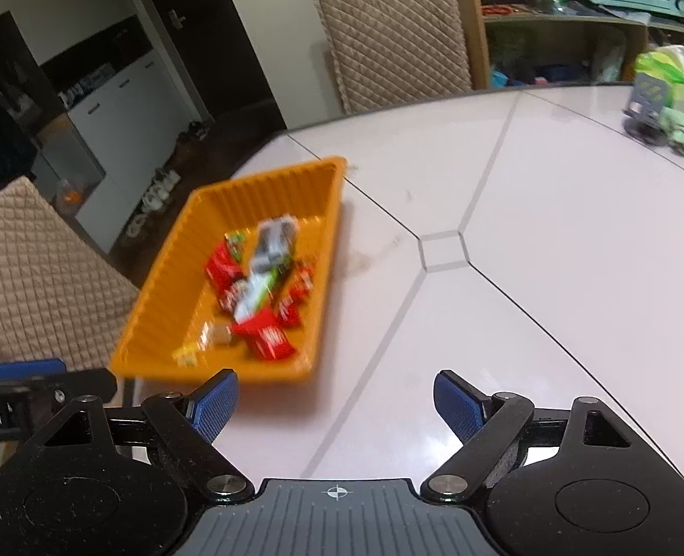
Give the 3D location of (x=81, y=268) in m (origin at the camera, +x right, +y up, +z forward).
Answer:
(-0.688, 0.029, 0.828)

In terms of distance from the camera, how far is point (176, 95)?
103.71 inches

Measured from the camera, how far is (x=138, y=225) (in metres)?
2.06

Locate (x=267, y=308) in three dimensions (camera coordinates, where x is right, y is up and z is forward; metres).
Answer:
(-0.072, -0.029, 0.360)

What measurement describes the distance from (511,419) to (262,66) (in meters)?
1.54

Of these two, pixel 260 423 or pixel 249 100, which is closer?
pixel 260 423

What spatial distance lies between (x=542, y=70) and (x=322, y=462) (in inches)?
55.70

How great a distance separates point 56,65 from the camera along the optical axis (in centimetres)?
151.4

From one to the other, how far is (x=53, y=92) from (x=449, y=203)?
2.27 metres

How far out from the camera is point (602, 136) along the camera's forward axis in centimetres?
43.1

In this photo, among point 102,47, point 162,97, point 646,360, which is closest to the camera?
point 646,360

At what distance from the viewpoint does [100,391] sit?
16.8 centimetres

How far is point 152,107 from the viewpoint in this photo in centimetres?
235.3

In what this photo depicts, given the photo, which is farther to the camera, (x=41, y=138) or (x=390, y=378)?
(x=41, y=138)

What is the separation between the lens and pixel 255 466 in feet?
0.93

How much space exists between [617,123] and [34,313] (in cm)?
124.4

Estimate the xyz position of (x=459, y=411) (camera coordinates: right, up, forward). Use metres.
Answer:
(0.037, -0.041, 0.109)

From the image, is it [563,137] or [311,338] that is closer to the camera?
[311,338]

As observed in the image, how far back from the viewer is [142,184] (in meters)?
2.25

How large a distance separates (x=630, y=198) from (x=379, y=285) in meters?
0.33

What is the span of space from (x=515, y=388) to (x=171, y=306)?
354 millimetres

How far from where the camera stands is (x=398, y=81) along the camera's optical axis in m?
1.09

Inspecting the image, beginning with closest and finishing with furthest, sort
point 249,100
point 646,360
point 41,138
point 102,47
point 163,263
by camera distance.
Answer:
point 646,360 < point 163,263 < point 41,138 < point 102,47 < point 249,100
